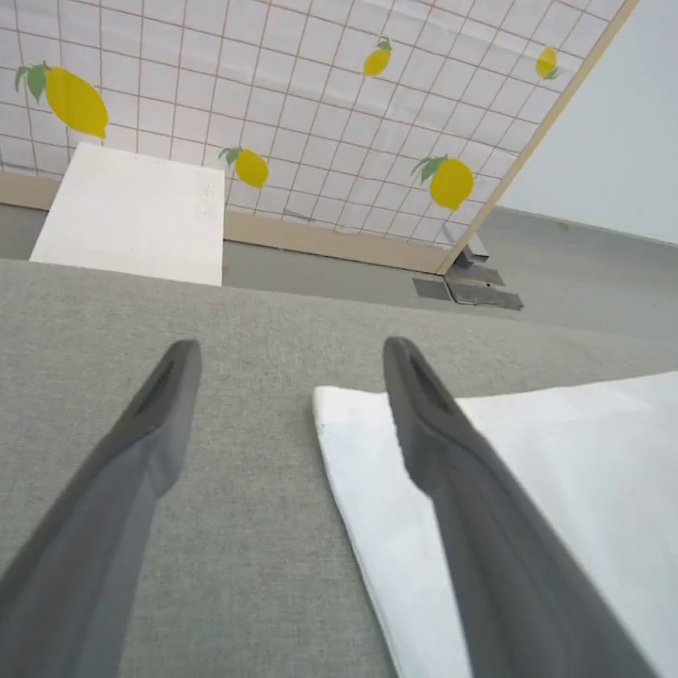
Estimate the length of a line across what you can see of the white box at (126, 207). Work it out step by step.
Actual size ≈ 22.5 cm
Edge pixels: (54, 198), (223, 221)
Size in the image = √((223 - 54)² + (221 - 198)²) = 171 px
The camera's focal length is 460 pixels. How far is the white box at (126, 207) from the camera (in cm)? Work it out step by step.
Depth = focal length · actual size / size in the image = 460 · 22.5 / 171 = 60.5 cm
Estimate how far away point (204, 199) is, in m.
0.684
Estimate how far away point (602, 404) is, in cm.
28.0
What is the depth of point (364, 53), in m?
0.616
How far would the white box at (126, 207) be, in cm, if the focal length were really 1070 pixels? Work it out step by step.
Depth = focal length · actual size / size in the image = 1070 · 22.5 / 171 = 140.8 cm
